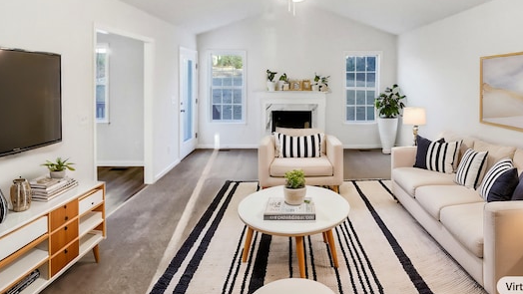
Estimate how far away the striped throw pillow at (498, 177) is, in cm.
279.9
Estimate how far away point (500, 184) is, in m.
2.576
